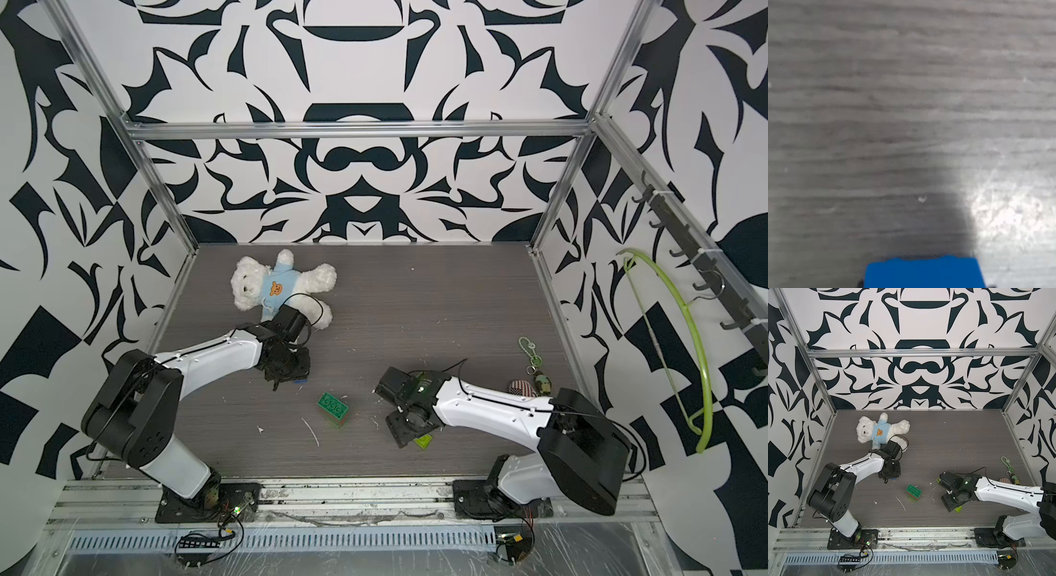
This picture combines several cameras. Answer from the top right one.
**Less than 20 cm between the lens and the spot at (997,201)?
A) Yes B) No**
A) Yes

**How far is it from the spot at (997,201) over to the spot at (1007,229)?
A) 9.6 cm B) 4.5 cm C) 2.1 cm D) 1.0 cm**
D) 1.0 cm

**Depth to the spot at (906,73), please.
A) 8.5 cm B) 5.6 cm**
A) 8.5 cm

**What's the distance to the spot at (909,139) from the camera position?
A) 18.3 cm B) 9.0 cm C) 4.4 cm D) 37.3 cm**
B) 9.0 cm

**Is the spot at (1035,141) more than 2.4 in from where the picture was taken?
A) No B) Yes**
B) Yes

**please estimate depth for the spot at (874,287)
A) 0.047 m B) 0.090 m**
B) 0.090 m

